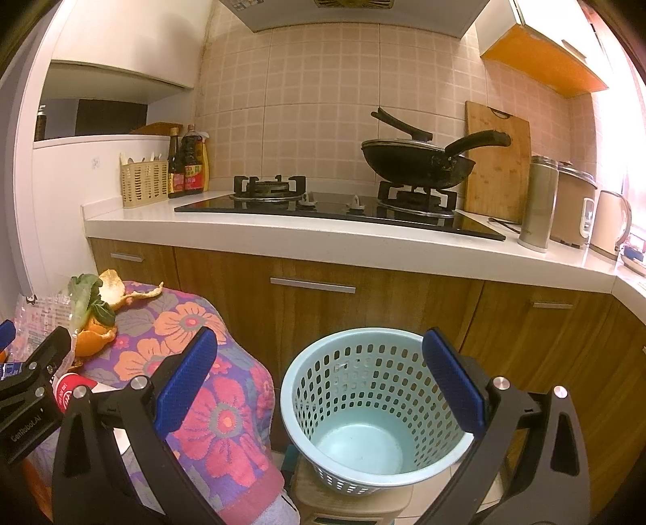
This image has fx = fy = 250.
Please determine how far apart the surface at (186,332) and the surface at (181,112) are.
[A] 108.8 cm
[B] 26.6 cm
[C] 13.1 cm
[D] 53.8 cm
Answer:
A
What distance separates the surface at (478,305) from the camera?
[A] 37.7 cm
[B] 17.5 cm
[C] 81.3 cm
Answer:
A
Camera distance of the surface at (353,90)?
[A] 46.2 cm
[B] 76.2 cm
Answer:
B
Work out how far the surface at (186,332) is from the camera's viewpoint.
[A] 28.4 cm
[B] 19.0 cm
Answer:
A
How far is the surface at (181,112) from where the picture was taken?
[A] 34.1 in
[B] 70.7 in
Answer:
A
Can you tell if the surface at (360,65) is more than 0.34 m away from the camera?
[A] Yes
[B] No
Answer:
A
